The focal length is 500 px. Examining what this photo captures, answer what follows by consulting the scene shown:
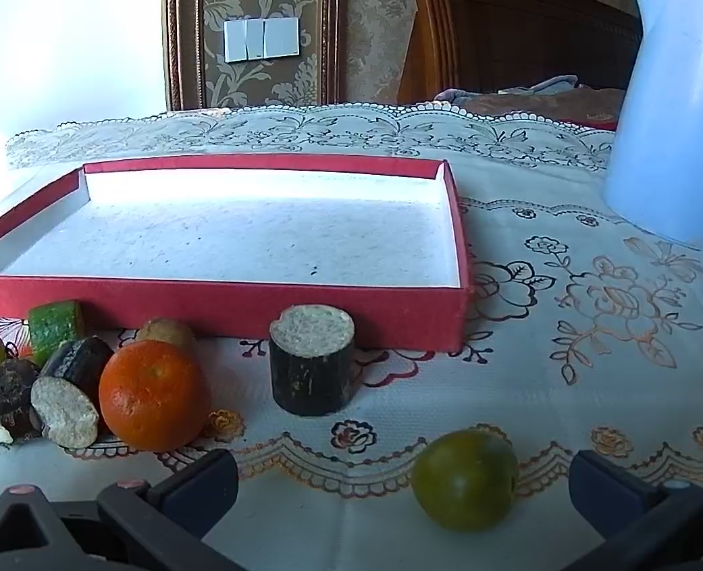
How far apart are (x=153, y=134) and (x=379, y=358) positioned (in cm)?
52.8

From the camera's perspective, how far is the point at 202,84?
3.070 feet

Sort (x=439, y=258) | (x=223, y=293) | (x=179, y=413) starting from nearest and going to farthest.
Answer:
(x=179, y=413), (x=223, y=293), (x=439, y=258)

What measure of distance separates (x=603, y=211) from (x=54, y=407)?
1.354 feet

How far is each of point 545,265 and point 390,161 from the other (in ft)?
0.467

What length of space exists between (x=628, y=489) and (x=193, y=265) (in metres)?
0.267

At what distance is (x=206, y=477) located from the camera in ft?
0.352

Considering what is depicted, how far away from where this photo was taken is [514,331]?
241 mm

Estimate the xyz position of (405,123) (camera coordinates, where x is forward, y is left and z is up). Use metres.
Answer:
(0.619, -0.065, 0.209)

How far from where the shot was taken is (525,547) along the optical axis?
0.139 meters

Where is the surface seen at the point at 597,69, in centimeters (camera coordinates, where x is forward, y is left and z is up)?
(169.3, -94.2, 88.4)

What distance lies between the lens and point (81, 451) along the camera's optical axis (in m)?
0.176

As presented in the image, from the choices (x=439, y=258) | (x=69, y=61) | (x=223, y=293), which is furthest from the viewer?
(x=69, y=61)

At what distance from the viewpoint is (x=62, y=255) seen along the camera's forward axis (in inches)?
12.58

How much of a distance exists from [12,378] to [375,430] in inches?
6.26

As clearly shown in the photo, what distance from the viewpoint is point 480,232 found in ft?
1.107

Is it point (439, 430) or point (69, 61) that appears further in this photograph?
point (69, 61)

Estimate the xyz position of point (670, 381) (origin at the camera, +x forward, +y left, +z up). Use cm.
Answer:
(20.7, -15.5, -4.4)

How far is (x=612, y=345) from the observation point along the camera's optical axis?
232mm

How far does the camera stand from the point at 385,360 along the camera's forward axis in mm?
225

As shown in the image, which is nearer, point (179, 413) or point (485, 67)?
point (179, 413)

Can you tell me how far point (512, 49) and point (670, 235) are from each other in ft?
4.011

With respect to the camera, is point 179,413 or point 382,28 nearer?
point 179,413
